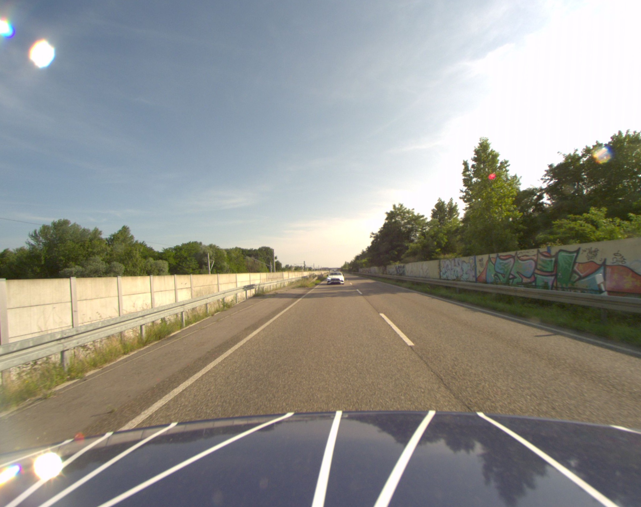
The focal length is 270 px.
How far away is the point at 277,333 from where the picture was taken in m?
7.44

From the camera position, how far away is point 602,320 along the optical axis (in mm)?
5916

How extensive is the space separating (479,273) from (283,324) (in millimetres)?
13011

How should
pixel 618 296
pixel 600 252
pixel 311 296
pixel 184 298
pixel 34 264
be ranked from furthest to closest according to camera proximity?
pixel 34 264, pixel 184 298, pixel 311 296, pixel 600 252, pixel 618 296

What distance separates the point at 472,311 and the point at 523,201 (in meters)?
24.4

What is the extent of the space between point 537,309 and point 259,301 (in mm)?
12302

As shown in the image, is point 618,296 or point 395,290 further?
point 395,290

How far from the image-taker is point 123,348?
237 inches

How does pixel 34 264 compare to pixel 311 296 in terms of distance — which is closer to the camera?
pixel 311 296

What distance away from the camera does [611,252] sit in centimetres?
785

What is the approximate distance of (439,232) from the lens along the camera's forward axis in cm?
4681

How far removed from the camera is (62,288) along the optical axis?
1212 cm

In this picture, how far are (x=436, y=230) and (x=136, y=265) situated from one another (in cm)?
6662

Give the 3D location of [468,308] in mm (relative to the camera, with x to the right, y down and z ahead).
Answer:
(5874, 2160, 10299)

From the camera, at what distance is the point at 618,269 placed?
763 centimetres

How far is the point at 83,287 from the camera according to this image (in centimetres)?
1303

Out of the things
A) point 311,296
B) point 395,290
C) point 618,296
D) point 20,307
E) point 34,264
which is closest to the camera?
point 618,296

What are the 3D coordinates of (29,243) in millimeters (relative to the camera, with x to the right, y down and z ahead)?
(-64343, -1979, 66643)

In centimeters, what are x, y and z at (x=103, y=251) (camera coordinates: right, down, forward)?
(-4906, -22, 6666)

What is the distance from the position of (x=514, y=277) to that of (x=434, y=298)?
12.6 ft

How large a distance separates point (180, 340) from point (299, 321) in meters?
3.50

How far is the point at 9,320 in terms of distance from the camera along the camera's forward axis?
10.2 metres

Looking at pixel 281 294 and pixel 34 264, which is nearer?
pixel 281 294
